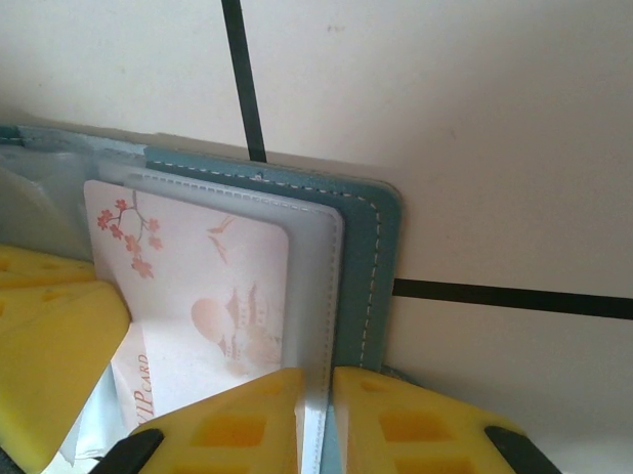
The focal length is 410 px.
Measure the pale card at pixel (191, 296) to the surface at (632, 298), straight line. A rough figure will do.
about 9 centimeters
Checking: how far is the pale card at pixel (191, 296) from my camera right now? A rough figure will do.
about 10 centimeters
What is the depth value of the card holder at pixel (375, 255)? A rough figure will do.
about 8 centimeters
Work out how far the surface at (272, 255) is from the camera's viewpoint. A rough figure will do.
about 8 centimeters
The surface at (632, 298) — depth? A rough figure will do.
about 6 centimeters
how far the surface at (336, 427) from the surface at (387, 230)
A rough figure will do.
about 5 centimeters
